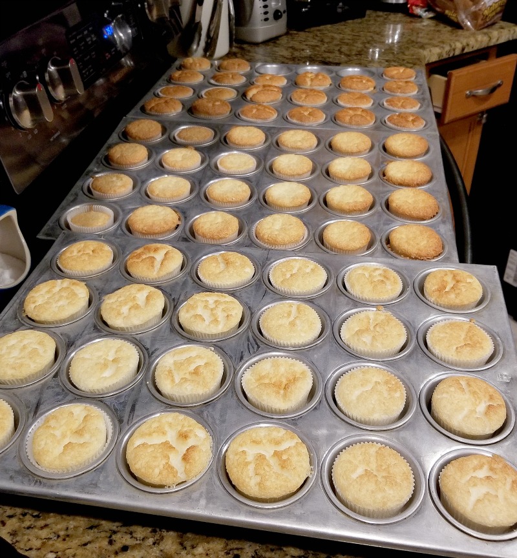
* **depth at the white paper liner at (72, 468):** 65.7 cm.
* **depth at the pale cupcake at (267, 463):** 65.5 cm.
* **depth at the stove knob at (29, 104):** 79.6 cm.
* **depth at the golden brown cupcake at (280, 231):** 89.8 cm.
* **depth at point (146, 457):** 65.8 cm.
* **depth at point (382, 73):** 127.6 cm.
